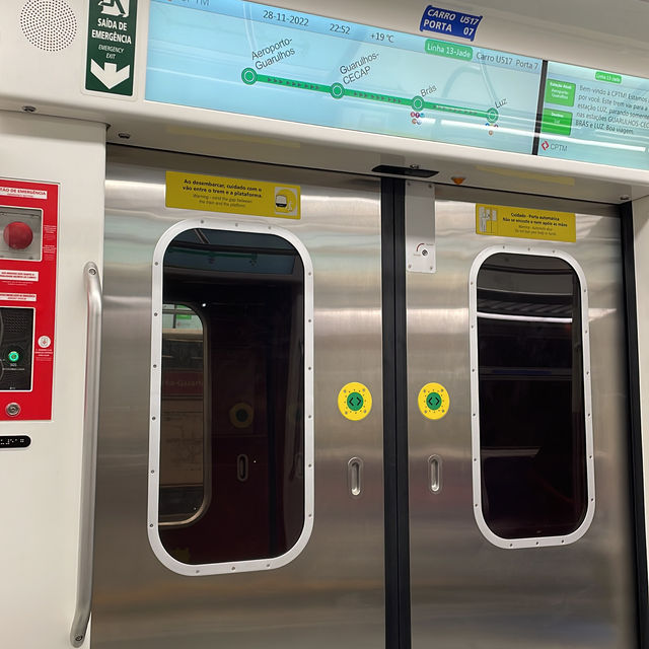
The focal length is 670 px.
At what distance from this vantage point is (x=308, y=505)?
2.47 metres

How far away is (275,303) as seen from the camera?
2512 mm

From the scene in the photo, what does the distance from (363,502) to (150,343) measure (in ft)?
3.26

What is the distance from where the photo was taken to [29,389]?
1938mm

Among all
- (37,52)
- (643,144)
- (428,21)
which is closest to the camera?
(37,52)

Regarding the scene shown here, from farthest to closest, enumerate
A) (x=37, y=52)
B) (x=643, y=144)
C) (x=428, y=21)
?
(x=643, y=144)
(x=428, y=21)
(x=37, y=52)

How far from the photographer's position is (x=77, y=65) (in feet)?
6.45

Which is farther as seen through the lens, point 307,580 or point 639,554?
point 639,554

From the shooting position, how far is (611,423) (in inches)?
118

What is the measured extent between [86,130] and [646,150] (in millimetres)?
2204

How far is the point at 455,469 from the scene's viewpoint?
2703 millimetres

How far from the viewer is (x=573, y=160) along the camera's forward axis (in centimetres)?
265

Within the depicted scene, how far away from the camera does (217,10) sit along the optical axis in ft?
7.00

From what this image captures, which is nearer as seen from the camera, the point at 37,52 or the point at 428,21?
the point at 37,52

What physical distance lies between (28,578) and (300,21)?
1.90m

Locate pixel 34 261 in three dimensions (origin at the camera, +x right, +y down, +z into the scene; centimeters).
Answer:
(-85, -19, 198)

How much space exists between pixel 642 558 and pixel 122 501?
7.29 feet

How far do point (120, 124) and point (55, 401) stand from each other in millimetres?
882

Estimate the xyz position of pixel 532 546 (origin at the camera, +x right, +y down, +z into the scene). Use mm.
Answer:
(874, 929, 2820)

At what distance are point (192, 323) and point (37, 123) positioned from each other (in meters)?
0.81

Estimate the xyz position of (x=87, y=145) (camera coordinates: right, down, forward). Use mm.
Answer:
(-727, -549, 2064)

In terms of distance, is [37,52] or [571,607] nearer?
[37,52]

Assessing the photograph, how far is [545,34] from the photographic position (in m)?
2.52
